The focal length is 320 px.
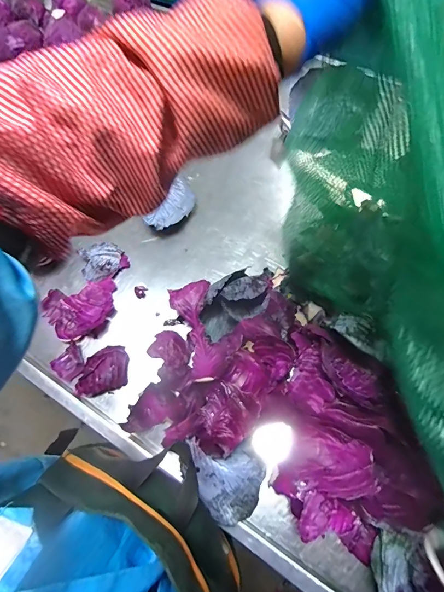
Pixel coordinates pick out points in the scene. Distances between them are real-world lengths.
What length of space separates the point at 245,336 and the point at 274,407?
0.128 m

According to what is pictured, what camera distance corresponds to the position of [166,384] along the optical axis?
0.577 m

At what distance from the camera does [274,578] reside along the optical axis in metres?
0.977

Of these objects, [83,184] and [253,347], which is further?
[253,347]

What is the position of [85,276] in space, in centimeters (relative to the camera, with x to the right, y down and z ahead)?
(-29.3, -4.2, 68.9)

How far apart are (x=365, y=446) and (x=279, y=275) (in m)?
0.329

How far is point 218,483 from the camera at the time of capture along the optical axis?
0.492 m

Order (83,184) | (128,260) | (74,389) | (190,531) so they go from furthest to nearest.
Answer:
(128,260), (74,389), (190,531), (83,184)

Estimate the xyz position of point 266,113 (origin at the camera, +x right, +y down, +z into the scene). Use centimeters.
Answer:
(3.3, -13.7, 24.0)

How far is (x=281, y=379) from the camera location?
1.719ft

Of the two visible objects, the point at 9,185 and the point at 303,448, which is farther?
the point at 303,448

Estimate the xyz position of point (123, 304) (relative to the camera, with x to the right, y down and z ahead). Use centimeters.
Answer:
(-20.3, 1.8, 66.2)

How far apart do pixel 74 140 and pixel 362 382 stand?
1.706 feet

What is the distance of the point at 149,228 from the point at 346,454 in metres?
0.596

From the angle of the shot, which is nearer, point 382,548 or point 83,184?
point 83,184

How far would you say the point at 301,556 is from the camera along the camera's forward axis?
476mm

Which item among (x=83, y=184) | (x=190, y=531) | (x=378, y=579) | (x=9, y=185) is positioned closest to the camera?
(x=9, y=185)

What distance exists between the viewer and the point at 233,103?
218mm

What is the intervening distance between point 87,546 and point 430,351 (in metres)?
0.312

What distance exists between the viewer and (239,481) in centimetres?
49.5

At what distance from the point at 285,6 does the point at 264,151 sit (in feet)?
2.113

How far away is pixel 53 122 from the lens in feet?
0.628

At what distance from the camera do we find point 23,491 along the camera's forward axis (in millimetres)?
220
